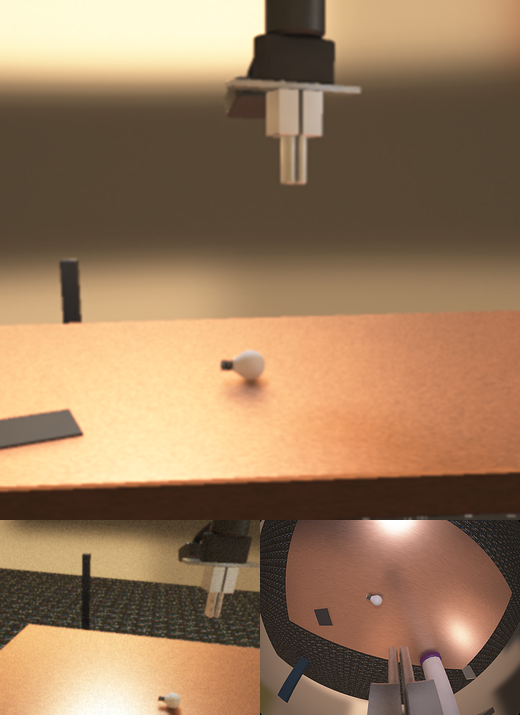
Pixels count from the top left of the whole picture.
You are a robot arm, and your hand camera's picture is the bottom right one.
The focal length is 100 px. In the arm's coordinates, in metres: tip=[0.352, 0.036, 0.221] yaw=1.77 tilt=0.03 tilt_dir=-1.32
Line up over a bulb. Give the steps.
Bulb: at (375, 599)
Spot straight below the gripper: (394, 600)
Gap right in the image ≈ -0.047 m
Gap up in the image ≈ 0.009 m
Image right, in the arm's axes = (cos(yaw), sin(yaw)) = (cos(1.77), sin(1.77)) = (-0.198, 0.980)
Image up, in the arm's axes = (-sin(yaw), cos(yaw)) = (-0.980, -0.198)
Move = gap right × image right + gap up × image up = -0.047 × (-0.198, 0.980) + 0.009 × (-0.980, -0.198) = (0.000, -0.048) m
Goal = tip + move = (0.352, 0.036) + (0.000, -0.048) = (0.352, -0.012) m
Distance to move = √(0.000² + (-0.048)²) = 0.048 m
Lined up to begin with (within 0.02 m)? 0.048 ≥ 0.02, so no
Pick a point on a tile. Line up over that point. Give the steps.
Tile: at (323, 617)
Spot straight below the gripper: (394, 600)
Gap right in the image ≈ -0.239 m
Gap up in the image ≈ -0.046 m
Image right, in the arm's axes = (cos(yaw), sin(yaw)) = (cos(1.77), sin(1.77)) = (-0.198, 0.980)
Image up, in the arm's axes = (-sin(yaw), cos(yaw)) = (-0.980, -0.198)
Move = gap right × image right + gap up × image up = -0.239 × (-0.198, 0.980) + (-0.046) × (-0.980, -0.198) = (0.092, -0.225) m
Goal = tip + move = (0.352, 0.036) + (0.092, -0.225) = (0.444, -0.189) m
Distance to move = √(0.092² + (-0.225)²) = 0.243 m
Lined up to begin with (within 0.02 m)? 0.243 ≥ 0.02, so no
